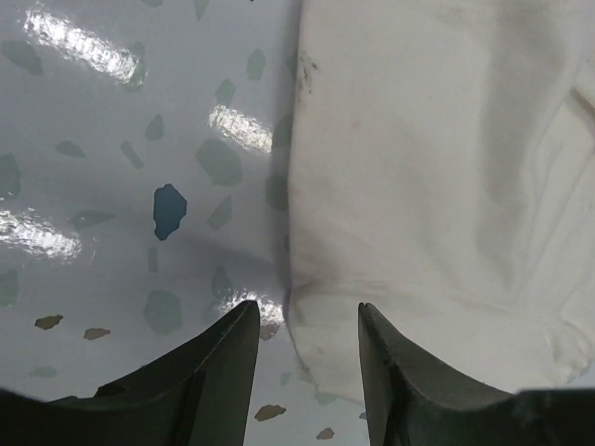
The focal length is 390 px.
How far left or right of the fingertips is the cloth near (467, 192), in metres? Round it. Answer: right 0.08 metres
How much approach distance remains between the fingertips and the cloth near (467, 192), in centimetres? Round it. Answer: about 8 centimetres
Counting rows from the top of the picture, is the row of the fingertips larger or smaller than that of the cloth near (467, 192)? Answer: larger
